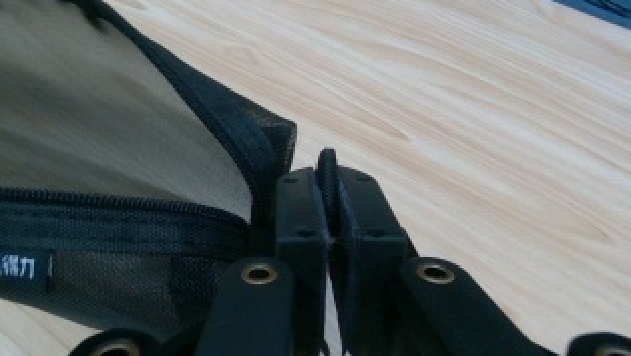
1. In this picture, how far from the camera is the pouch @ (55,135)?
7.6 in
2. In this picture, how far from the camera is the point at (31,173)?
7.0 in
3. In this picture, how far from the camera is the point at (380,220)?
3.3 in
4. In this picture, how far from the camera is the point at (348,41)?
10.5 in
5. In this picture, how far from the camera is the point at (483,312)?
2.6 in
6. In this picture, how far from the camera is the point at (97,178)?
7.2 in
